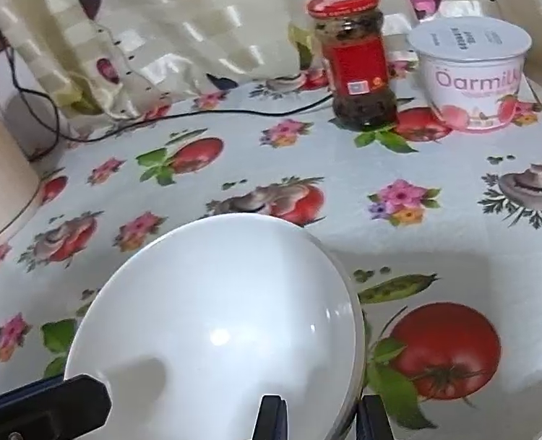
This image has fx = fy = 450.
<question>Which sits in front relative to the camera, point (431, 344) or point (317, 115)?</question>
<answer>point (431, 344)</answer>
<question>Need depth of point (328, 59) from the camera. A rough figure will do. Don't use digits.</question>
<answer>three hundred ninety-six millimetres</answer>
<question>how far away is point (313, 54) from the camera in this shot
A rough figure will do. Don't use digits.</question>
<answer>five hundred thirty-eight millimetres</answer>
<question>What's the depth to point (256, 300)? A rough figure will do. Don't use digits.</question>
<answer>one hundred seventy-six millimetres</answer>
